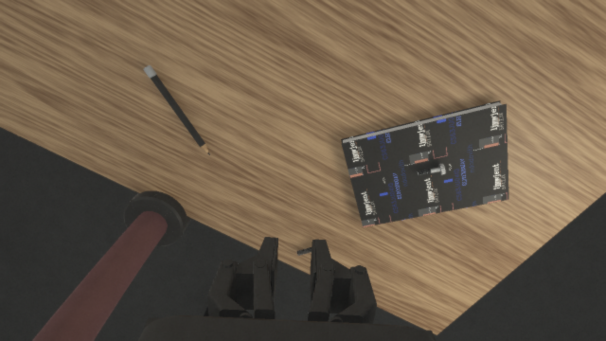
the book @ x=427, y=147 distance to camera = 0.413 metres.
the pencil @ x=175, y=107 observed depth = 0.419 metres.
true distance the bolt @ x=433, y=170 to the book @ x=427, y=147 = 0.031 metres.
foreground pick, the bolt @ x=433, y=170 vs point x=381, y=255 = The bolt @ x=433, y=170.
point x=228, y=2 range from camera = 0.370 metres.
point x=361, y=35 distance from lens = 0.376 metres.
